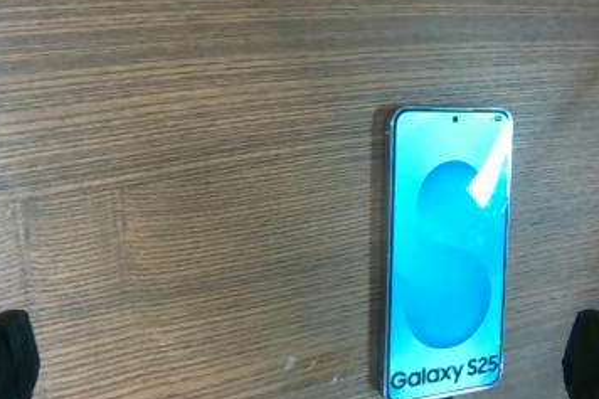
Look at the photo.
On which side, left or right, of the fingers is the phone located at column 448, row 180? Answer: Right!
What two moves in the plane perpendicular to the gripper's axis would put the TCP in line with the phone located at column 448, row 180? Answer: Shift 0.071 meters to the right and 0.061 meters down.
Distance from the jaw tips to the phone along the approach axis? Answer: The phone is 0.163 meters ahead.
